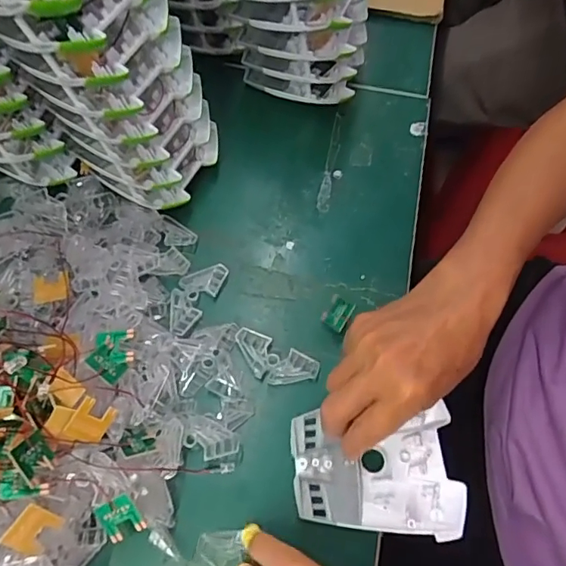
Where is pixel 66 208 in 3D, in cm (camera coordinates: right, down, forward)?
(-18.4, -6.3, 42.5)

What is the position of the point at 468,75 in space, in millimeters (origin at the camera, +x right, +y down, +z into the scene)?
(263, -295, 711)

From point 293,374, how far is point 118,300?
0.475 ft

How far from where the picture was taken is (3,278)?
396 millimetres

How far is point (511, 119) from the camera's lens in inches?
30.68

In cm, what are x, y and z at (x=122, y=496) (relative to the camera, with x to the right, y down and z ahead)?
(-9.8, 13.0, 30.7)

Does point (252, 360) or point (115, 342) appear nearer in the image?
point (115, 342)

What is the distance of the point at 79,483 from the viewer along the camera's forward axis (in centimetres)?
30.9

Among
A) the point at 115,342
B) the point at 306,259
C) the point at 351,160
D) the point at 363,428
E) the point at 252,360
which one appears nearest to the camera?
the point at 363,428

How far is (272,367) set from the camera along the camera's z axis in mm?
383

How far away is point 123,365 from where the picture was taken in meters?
0.342

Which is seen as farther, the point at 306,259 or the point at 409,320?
the point at 306,259

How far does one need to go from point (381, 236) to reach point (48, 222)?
0.929 feet

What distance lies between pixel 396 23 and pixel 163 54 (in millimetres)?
295

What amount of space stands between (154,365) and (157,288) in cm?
7.0

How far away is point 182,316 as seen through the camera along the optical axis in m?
0.398

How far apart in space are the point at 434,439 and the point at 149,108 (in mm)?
323

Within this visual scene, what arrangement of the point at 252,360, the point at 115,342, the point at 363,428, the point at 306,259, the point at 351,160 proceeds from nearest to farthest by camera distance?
the point at 363,428 → the point at 115,342 → the point at 252,360 → the point at 306,259 → the point at 351,160

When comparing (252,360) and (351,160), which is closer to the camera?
(252,360)

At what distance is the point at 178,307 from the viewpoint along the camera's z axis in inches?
15.88

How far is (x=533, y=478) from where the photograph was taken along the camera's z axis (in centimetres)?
40.2

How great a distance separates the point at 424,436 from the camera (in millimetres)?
352

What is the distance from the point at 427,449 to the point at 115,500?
0.208 meters
